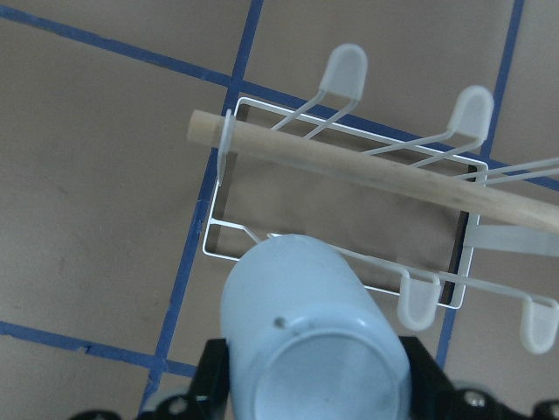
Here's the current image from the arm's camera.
If I'm looking through this camera, how far away is the spot at pixel [94, 67]? A rough figure will do.
Answer: Roughly 32 cm.
Which is more close to camera, the spot at pixel [93, 254] or the spot at pixel [202, 360]?
Answer: The spot at pixel [202, 360].
What depth would a depth sensor at the camera report for the spot at pixel [139, 17]? A rough figure will do.
Answer: Roughly 33 cm.
Is the spot at pixel [362, 77] nearer to the point the photo was taken from than the spot at pixel [241, 87]?
Answer: Yep.
What's the camera's distance to the spot at pixel [24, 269]? A rough figure will do.
Answer: Roughly 31 cm.
Can you measure the spot at pixel [139, 17] to the spot at pixel [24, 269]? A rough figure will do.
Answer: Roughly 22 cm.
